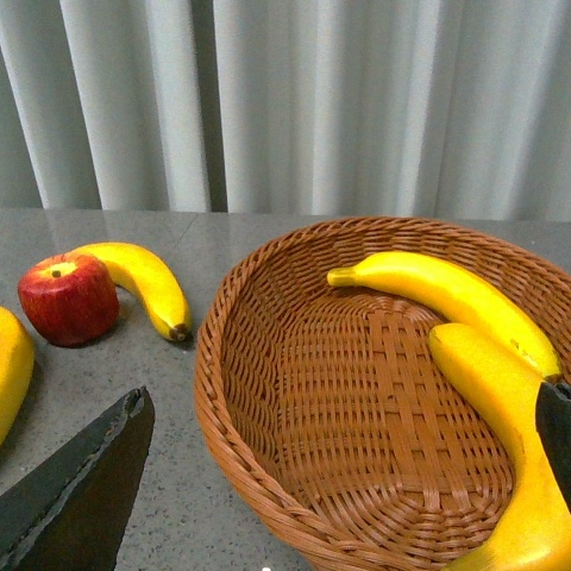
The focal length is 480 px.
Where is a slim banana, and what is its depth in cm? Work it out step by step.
Position in the image: (447, 292)
Opposite edges: (361, 261), (549, 342)
Size in the image = √((549 − 361)² + (342 − 261)²) = 205 px
Real size ≈ 15.8 cm
Depth = focal length × real size / size in the image = 480 × 15.8 / 205 = 37.0 cm
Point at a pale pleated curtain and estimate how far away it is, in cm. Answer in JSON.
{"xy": [328, 107], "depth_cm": 56.9}
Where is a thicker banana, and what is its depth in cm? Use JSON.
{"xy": [500, 406], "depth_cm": 25.4}
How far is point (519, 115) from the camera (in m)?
0.568
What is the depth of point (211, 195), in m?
0.636
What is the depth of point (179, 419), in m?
0.305
